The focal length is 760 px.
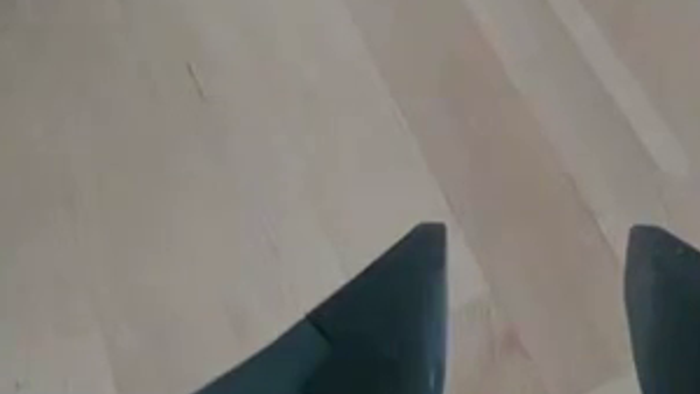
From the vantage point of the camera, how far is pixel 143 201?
32.8 cm

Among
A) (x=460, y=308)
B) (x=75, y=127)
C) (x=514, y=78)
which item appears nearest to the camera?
(x=460, y=308)

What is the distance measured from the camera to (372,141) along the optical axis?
31.6 cm

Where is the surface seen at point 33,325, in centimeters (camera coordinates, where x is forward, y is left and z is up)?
(31.7, 12.0, -4.9)

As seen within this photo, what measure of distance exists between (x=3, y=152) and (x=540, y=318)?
0.786 feet

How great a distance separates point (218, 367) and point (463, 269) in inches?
3.83

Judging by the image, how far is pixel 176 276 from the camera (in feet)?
1.023

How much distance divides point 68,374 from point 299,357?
262 millimetres

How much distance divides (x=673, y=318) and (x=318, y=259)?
22.4 centimetres

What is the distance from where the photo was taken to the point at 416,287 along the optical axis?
0.082 metres

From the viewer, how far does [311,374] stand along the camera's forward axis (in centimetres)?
6.6

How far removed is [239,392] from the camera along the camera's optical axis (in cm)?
6.4

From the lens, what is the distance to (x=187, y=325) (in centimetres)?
30.3

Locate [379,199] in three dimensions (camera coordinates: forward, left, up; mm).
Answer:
(306, -13, -1)

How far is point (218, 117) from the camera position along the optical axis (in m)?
0.335

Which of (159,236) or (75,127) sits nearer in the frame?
(159,236)

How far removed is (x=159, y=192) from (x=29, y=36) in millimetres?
112

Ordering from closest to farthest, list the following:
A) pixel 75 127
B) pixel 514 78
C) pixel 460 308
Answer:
1. pixel 460 308
2. pixel 514 78
3. pixel 75 127

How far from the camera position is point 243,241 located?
0.311 m

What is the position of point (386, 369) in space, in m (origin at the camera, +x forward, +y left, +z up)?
(0.066, -0.003, -0.015)

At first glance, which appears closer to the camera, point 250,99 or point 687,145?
point 687,145

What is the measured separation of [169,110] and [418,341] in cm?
28.2

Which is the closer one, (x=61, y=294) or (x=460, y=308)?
(x=460, y=308)
